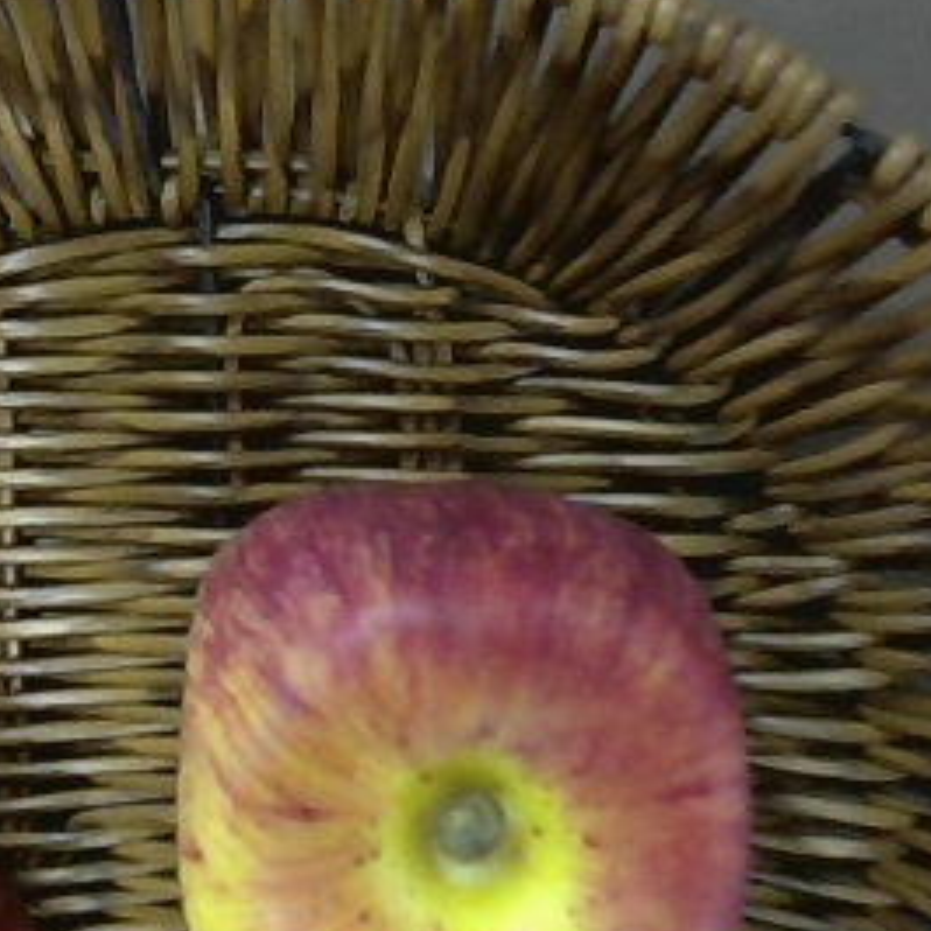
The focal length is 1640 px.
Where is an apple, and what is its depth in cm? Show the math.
Position in the image: (470, 796)
Opposite edges: (180, 780), (747, 780)
Apparent size = 747 - 180 = 567 px
Real size ≈ 5.9 cm
Depth = focal length * real size / apparent size = 1640 * 5.9 / 567 = 17.1 cm
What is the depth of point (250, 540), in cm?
18.4
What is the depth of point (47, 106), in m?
0.207
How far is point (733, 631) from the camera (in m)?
0.230
